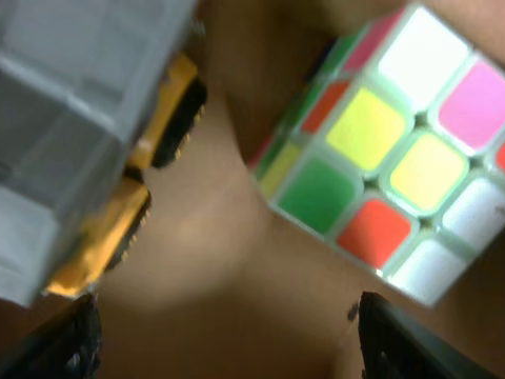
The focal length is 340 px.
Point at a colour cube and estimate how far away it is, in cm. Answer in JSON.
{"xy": [408, 156], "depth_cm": 8.4}
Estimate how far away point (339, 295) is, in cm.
15.6
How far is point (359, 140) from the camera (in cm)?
8.3
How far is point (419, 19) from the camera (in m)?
0.07
